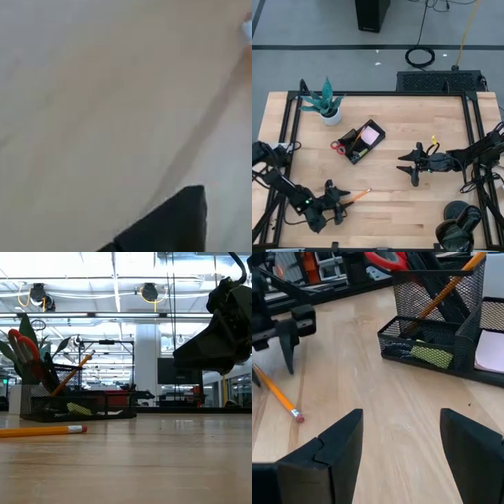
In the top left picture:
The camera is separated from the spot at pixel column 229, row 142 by 0.135 m.
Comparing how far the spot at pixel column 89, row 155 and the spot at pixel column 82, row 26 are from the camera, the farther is the spot at pixel column 82, row 26.
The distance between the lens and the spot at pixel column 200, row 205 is 0.094 m.
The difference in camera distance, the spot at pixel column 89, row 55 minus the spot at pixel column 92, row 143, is 0.027 m.
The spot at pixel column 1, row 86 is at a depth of 0.160 m.
